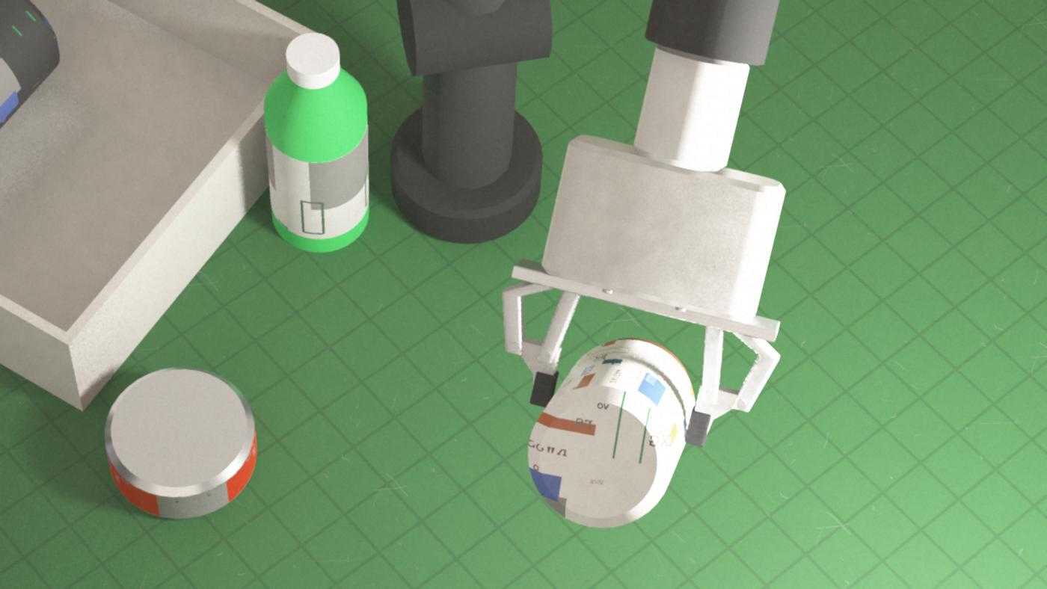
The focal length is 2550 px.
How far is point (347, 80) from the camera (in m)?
1.47
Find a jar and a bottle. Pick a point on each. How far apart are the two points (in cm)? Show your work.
Jar: at (612, 433), depth ≈ 110.9 cm
Bottle: at (317, 148), depth ≈ 146.5 cm
Difference in the image plane ≈ 21.4 cm
Depth difference = 146.5 − 110.9 = 35.6 cm
Total distance = √(difference in the image plane² + depth difference²) = √(21.4² + 35.6²) = 41.5 cm
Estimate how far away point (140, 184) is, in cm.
157.5
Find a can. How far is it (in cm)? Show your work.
Pixel: (181, 442)
Edge pixels: (166, 368), (196, 516)
Apparent span = √((196 − 166)² + (516 − 368)²) = 151 px
True span ≈ 8.8 cm
Distance from the camera = focal length × true span / apparent span = 2550 × 8.8 / 151 = 148.6 cm
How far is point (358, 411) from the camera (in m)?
1.50
